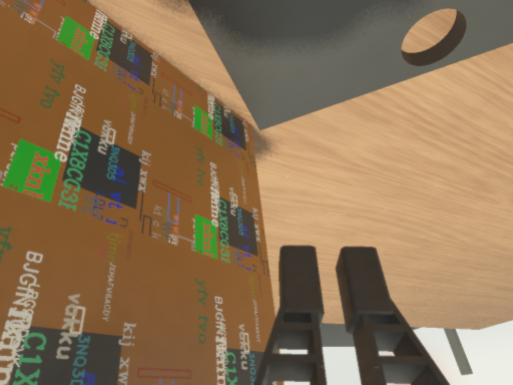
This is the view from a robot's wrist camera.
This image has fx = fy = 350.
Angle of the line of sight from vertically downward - 56°
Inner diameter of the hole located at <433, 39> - 3.4 centimeters
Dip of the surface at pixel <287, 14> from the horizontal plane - 0°
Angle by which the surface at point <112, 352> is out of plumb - 0°
